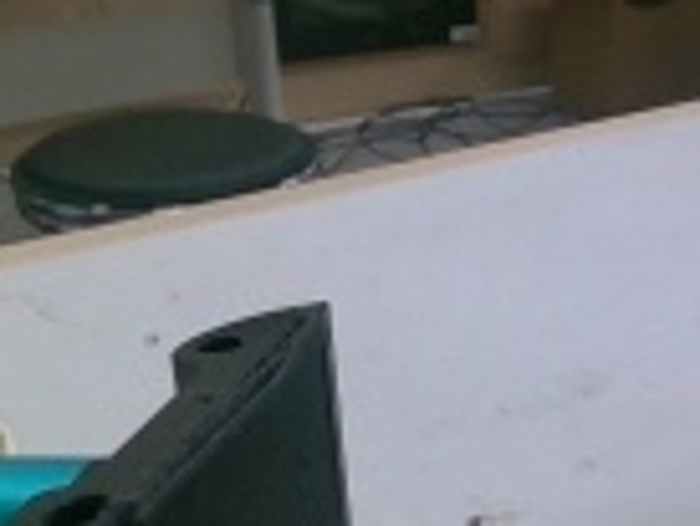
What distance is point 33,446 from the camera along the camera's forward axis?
0.344 meters

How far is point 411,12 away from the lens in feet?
9.485

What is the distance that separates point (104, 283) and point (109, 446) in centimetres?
12.0

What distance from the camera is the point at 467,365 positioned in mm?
369

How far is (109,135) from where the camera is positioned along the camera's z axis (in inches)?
54.44

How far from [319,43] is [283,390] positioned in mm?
2785

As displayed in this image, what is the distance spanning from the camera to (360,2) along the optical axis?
2835 mm

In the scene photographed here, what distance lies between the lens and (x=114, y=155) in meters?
1.315

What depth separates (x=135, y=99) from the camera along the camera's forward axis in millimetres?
2059

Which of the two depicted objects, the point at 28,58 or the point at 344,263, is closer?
the point at 344,263

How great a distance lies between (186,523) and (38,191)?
121.4 cm

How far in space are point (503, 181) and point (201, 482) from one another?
46.4 centimetres

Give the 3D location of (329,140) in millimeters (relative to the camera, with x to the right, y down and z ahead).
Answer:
(-32, -284, 2736)

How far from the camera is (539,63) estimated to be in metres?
3.070

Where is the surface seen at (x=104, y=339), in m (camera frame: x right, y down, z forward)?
(-0.078, 0.027, 0.404)

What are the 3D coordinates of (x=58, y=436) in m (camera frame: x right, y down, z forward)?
(-0.080, 0.051, 0.347)

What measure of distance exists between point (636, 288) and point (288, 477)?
34.1cm

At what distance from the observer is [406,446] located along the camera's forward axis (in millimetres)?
326

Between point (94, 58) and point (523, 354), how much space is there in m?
1.721
